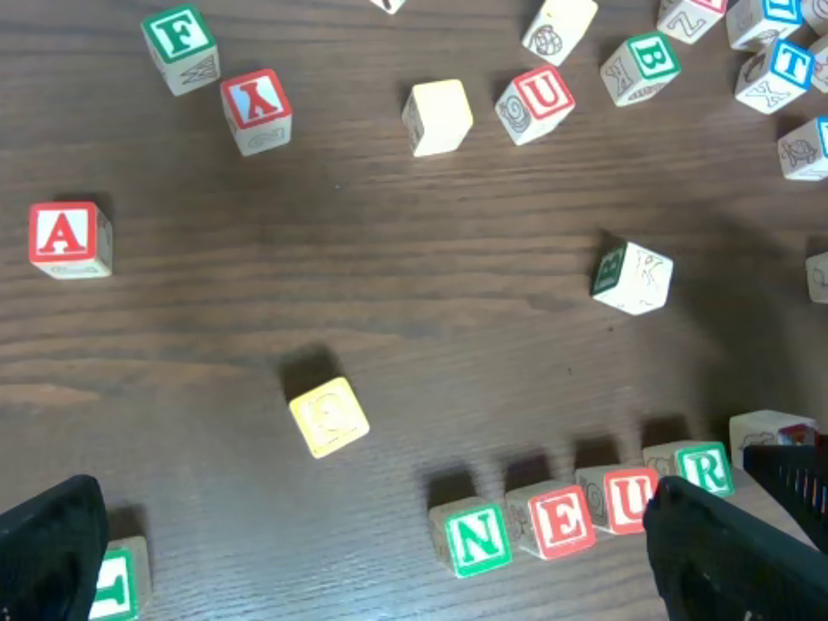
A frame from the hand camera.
Would the yellow-faced cube at (330, 420) have to shift right in the image to move horizontally toward the green-lettered cube at (181, 42)?
A) no
B) yes
A

If the green-lettered cube at (181, 42) is dragged toward the yellow-faced cube at (330, 420), which side of the green-lettered cube at (181, 42) leads, right or left?
A) right
B) left
A

If the image is revealed gradually from the bottom up, which of the yellow-faced cube at (330, 420) or the green-lettered cube at (181, 42) appears first?
A) the yellow-faced cube
B) the green-lettered cube
A

